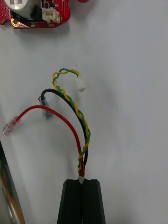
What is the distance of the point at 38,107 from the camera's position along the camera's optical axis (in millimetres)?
114

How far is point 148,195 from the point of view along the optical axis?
13.6 cm

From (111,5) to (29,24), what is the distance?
5.5 cm

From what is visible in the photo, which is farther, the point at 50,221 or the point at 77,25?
the point at 50,221

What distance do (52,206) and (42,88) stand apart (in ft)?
0.363

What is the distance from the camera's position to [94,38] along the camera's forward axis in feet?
0.339

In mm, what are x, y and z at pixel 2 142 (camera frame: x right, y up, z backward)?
(-69, -26, -125)

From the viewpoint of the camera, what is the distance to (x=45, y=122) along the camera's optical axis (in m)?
0.119

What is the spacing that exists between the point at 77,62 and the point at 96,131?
0.179 ft

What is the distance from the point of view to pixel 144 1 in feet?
0.319

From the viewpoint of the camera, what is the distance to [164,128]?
0.119m

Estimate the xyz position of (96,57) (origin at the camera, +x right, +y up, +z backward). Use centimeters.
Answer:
(0.9, 3.9, -10.6)

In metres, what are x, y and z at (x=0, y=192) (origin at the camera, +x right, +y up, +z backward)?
(-0.071, -0.069, -0.126)

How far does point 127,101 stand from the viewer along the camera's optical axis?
11.4 cm

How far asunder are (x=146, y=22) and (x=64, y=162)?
0.405ft

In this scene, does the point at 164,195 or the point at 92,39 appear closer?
the point at 92,39

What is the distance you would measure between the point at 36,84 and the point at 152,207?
15.1cm

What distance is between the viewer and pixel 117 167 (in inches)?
5.07

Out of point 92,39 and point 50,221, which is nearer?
point 92,39

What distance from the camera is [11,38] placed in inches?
4.09

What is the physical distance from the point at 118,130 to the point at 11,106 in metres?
0.087
